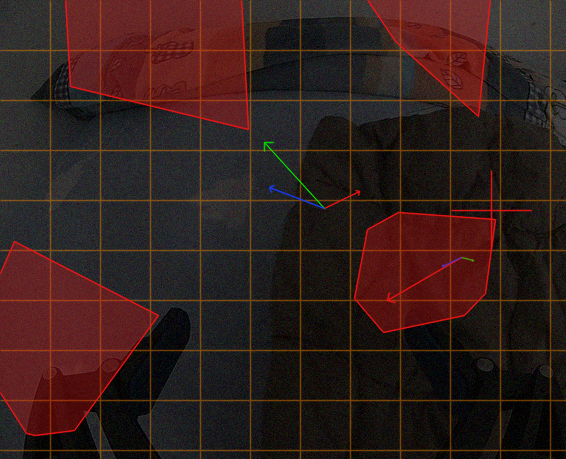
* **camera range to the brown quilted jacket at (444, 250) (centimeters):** 11.4
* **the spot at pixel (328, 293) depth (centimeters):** 11.2
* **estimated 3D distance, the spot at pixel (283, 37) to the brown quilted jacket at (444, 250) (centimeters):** 43.6
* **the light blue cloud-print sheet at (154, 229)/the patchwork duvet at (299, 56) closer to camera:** light blue cloud-print sheet
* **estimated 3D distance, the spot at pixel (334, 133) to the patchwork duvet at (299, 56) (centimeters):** 32.0
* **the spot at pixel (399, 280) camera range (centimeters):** 11.2
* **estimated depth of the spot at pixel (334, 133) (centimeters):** 14.5
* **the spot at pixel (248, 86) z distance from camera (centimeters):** 41.4
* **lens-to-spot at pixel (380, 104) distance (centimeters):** 38.0
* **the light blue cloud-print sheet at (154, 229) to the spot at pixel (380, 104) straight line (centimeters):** 39.3
